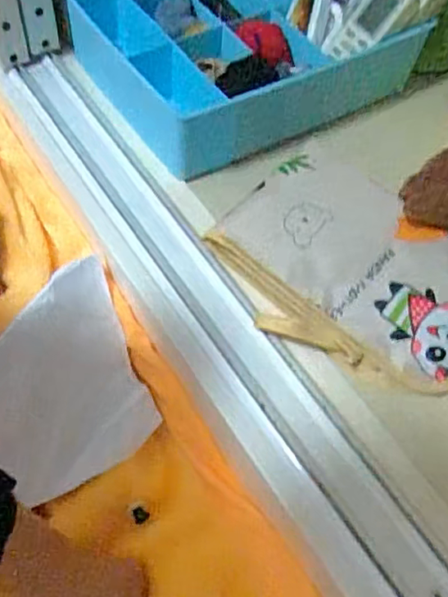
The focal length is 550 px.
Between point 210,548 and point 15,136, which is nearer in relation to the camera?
point 210,548

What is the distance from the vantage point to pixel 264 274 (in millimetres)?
471

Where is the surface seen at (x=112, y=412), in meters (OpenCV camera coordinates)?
(-0.097, 0.100, 0.472)

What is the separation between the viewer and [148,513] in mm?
437

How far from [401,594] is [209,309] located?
25.5 centimetres

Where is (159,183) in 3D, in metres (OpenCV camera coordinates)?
(-0.062, -0.108, 0.543)

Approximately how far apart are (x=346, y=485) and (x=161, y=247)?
254 mm

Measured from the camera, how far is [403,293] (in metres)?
0.47

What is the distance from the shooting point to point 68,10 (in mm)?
593

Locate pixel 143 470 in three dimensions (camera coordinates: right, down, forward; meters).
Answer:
(-0.068, 0.147, 0.456)

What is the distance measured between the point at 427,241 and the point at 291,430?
0.21 m

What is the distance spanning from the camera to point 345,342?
45.2 cm

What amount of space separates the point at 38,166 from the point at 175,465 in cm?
34.0

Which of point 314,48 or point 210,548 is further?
point 314,48

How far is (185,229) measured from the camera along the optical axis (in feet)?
1.65

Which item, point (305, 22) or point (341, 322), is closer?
point (341, 322)

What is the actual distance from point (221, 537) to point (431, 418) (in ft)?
0.61

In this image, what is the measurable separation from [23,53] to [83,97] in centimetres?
8.9

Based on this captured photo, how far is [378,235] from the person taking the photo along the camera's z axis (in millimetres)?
492

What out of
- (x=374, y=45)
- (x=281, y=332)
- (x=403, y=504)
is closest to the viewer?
(x=403, y=504)

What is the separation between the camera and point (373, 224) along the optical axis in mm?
496

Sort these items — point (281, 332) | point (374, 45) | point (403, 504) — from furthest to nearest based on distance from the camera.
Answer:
point (374, 45) > point (281, 332) > point (403, 504)

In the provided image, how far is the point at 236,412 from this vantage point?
425 millimetres
